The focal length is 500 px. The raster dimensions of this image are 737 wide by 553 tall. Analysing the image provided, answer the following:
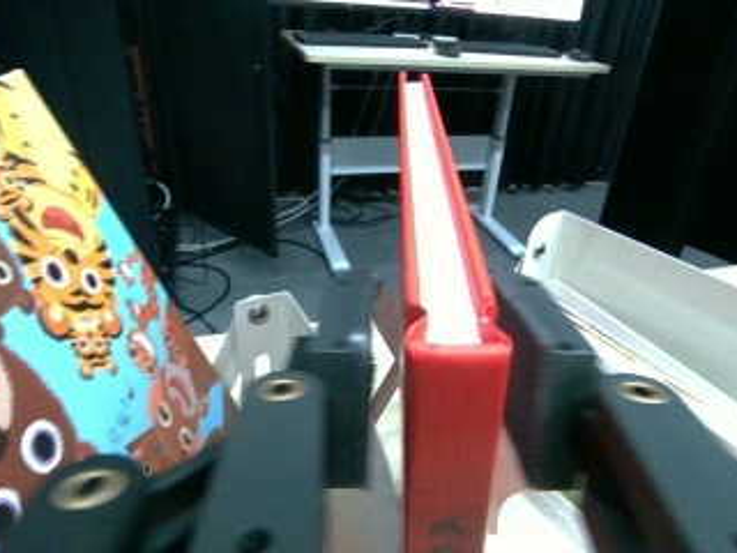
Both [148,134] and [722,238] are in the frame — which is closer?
[722,238]

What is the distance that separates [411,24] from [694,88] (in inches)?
43.00

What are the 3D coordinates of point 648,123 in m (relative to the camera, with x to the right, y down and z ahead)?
(0.878, -0.480, 1.524)

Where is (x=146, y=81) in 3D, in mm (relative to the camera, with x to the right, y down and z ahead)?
(-792, -696, 1798)

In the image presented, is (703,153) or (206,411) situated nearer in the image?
(206,411)

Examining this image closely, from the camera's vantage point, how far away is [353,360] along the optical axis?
0.08 m

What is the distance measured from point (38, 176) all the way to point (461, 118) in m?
2.28

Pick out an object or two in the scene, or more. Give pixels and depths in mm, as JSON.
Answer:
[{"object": "red book", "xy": [452, 381], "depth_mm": 66}, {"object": "curved white plate", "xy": [659, 312], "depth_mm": 235}, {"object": "colourful animal picture book", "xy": [26, 312], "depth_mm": 120}]

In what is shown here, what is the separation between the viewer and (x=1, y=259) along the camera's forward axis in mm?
118

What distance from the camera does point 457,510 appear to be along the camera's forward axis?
0.07 meters

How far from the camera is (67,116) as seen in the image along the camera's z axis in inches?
47.90

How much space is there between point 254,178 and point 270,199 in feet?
0.29

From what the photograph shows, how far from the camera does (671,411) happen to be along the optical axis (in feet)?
0.21

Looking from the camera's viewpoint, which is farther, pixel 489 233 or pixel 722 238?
pixel 489 233

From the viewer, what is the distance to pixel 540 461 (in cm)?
7.5

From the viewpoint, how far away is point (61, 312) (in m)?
0.13

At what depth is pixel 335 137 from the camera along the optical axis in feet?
6.95
